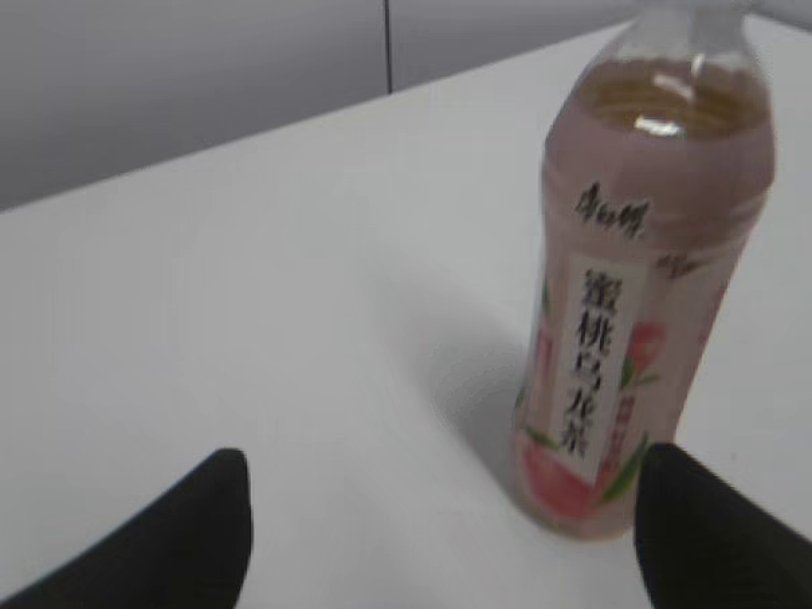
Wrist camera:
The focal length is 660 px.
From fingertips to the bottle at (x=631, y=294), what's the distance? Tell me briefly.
Approximately 9.4 centimetres.
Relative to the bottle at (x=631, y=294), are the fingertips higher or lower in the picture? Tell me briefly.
The fingertips are lower in the picture.
